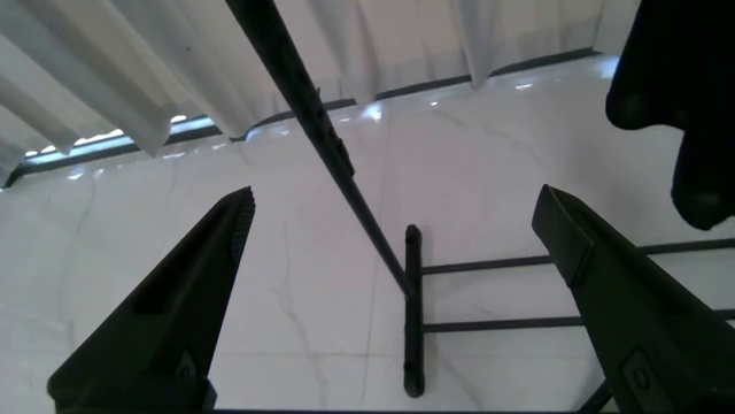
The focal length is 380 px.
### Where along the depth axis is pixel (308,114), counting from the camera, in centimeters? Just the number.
45.2

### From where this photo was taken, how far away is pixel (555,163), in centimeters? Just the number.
98.5

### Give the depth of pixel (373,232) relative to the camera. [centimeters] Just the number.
63.1

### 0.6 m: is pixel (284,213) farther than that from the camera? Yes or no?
Yes.

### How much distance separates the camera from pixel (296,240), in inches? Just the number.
44.1

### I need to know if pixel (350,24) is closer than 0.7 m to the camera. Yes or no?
No.

